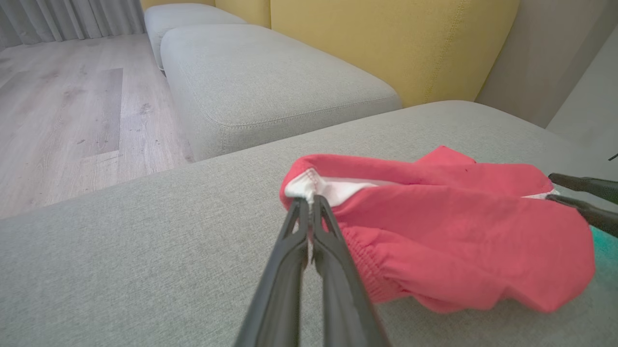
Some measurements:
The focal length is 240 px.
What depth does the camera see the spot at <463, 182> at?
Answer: Around 21.5 centimetres.
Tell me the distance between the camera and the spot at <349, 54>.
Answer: It's about 86.9 centimetres away.
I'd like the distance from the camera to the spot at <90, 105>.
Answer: 122.2 centimetres, roughly.
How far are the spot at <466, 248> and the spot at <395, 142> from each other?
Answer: About 22.6 centimetres, straight-line.
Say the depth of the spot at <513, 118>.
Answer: Its depth is about 50.4 centimetres.
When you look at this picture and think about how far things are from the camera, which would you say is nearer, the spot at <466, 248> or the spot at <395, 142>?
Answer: The spot at <466, 248> is nearer.
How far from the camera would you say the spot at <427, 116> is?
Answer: The camera is 46.2 centimetres from the spot at <427, 116>.
